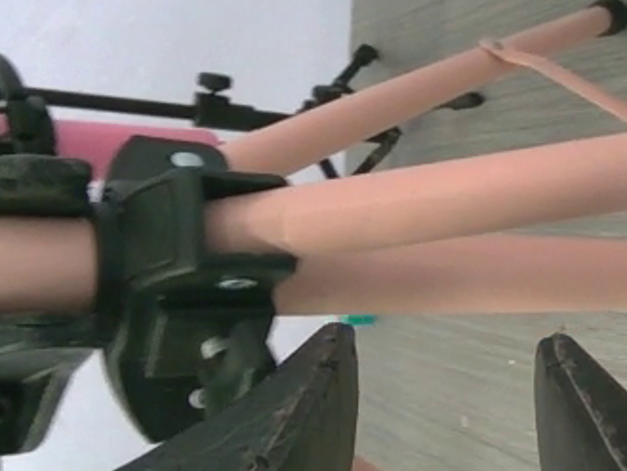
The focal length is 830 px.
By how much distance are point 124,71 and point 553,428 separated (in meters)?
0.678

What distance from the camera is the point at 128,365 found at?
0.155 metres

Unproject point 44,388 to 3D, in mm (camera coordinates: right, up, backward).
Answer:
(-57, -33, -190)

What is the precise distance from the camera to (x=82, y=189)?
15.1 cm

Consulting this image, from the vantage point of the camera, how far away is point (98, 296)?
0.151m

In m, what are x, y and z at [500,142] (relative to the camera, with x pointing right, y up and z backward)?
(0.118, 0.059, -0.509)

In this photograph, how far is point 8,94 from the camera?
428 mm

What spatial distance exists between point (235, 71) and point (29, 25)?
0.170 m

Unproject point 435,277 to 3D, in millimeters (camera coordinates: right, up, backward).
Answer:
(27, -9, -180)

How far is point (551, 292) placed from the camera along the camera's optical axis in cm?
19.5

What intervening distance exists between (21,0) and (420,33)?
325 millimetres

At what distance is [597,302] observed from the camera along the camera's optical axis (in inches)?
8.02

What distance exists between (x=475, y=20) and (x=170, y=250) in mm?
446

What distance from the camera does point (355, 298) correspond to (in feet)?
0.564

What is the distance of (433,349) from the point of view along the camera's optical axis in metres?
0.579

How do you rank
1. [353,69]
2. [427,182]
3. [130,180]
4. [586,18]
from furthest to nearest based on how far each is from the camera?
[353,69] → [586,18] → [130,180] → [427,182]

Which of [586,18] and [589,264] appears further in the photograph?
[586,18]

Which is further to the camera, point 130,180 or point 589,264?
point 589,264

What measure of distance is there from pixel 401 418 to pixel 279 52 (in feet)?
1.208

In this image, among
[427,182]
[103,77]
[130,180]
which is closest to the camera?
[427,182]

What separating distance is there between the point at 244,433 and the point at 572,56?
15.71 inches

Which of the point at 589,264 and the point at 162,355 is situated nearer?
the point at 162,355

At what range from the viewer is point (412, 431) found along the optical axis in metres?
0.603
